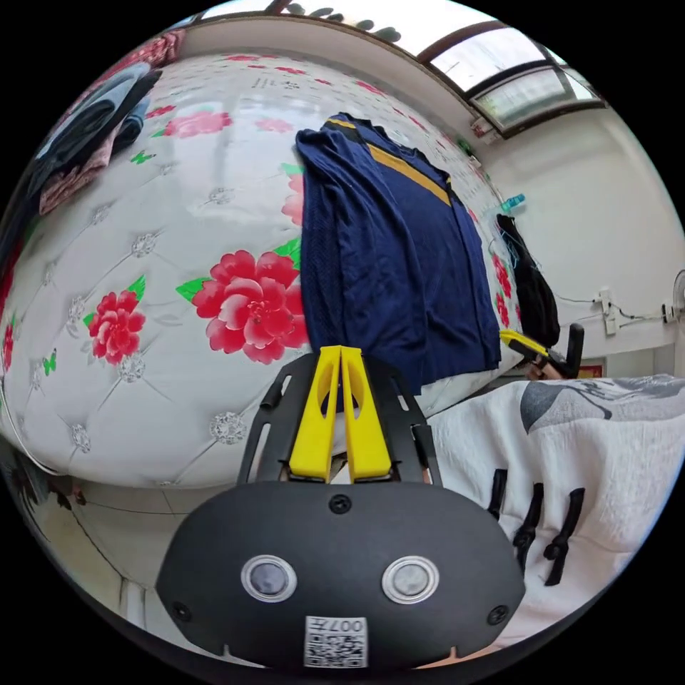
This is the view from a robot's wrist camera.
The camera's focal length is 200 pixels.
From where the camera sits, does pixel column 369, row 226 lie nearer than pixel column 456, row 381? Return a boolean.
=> true
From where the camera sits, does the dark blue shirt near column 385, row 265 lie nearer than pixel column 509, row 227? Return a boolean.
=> true
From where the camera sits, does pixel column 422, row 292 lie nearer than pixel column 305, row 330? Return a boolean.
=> false
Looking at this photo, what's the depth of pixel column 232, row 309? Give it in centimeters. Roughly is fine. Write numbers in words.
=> twenty centimetres
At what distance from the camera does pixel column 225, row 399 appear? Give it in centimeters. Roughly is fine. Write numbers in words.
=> eighteen centimetres
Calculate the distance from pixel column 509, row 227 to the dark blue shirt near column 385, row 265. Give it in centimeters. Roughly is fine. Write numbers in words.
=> one hundred twenty-one centimetres
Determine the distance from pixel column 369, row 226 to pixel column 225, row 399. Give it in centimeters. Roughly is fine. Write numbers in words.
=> thirty-two centimetres
